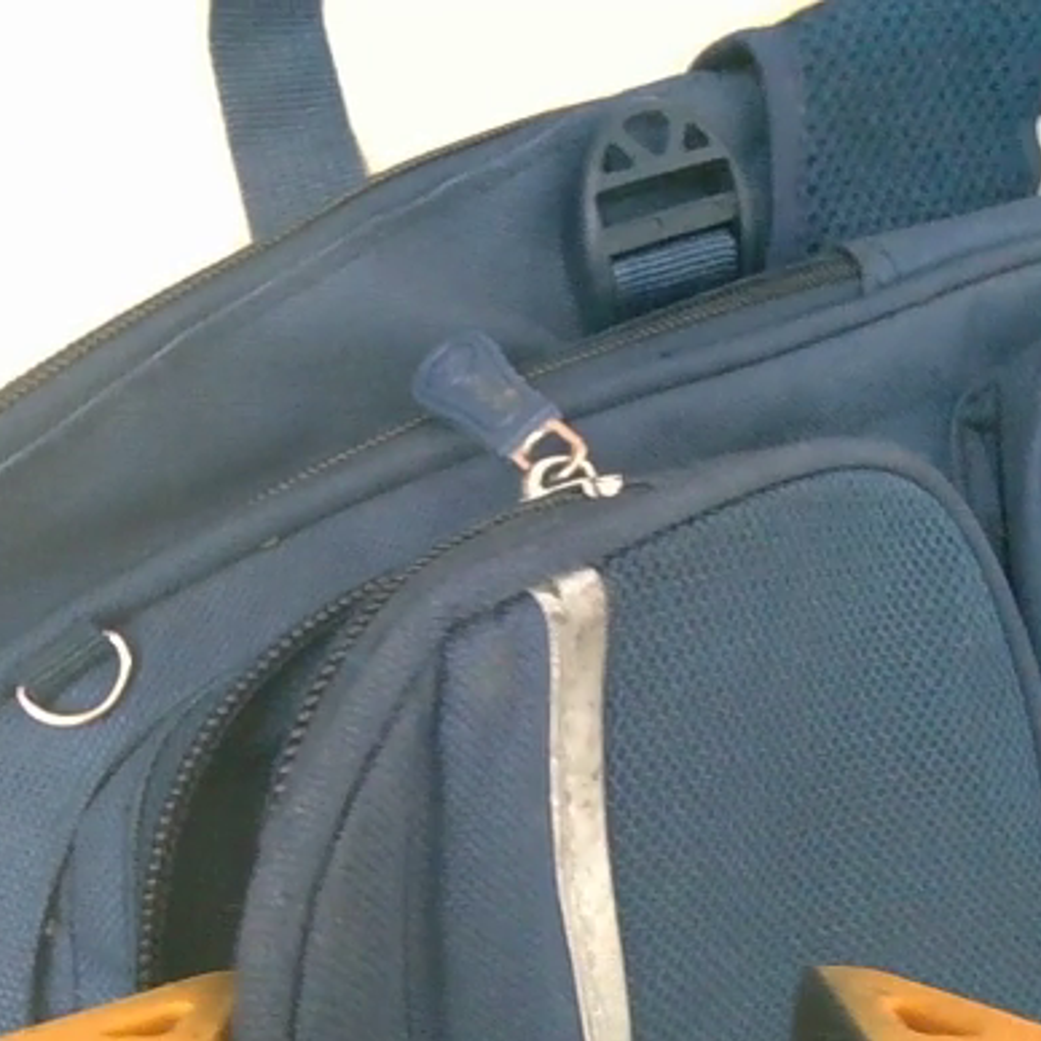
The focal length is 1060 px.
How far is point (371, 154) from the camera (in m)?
0.207
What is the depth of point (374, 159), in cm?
20.8
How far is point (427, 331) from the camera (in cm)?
16.5
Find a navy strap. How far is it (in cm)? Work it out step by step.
Pixel: (291, 135)
Opposite edges: (227, 124), (341, 95)
Size in the image = √((341 − 227)² + (124 − 95)²) = 118 px
Real size ≈ 2.3 cm
Depth = focal length × real size ÷ size in the image = 1060 × 2.3 ÷ 118 = 20.7 cm
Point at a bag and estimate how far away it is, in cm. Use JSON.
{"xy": [900, 347], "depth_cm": 17.0}
